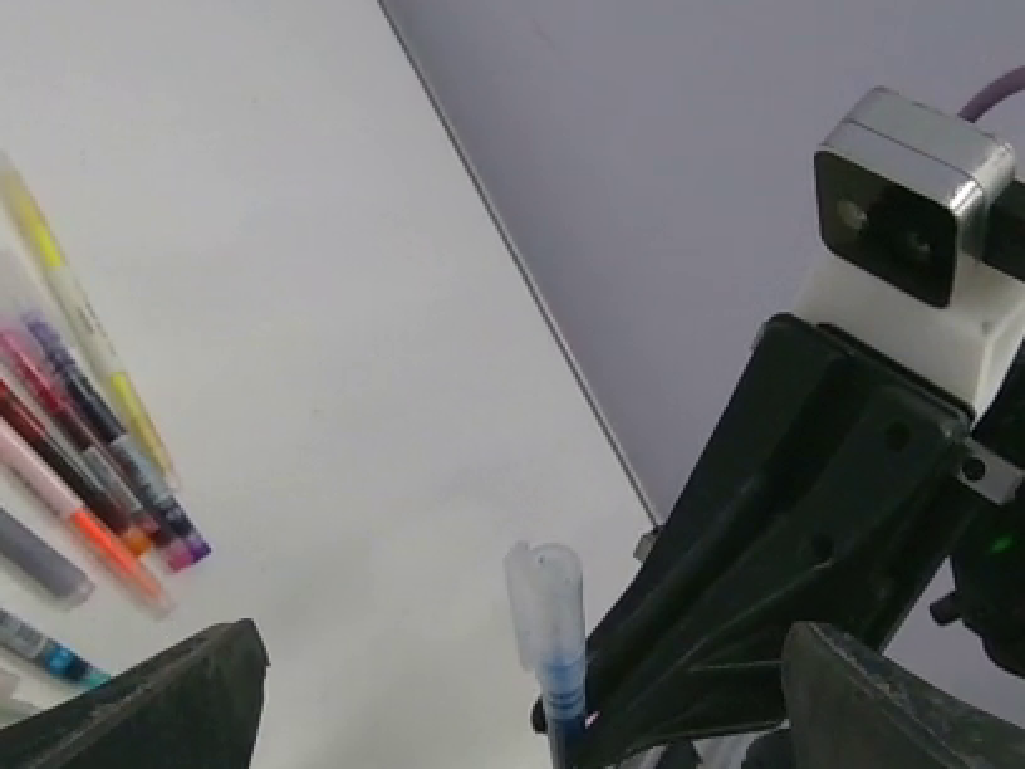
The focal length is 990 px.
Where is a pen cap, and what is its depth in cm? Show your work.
Location: (543, 574)
Endpoints: (513, 616), (581, 612)
Size in pixels = √((581 - 513)² + (616 - 612)²) = 68 px
True size ≈ 1.3 cm
Depth = focal length × true size / size in pixels = 990 × 1.3 / 68 = 18.9 cm
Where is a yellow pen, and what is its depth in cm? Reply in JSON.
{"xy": [13, 192], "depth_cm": 39.4}
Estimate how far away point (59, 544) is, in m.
0.36
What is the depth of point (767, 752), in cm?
53.3
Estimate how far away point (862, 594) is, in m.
0.25
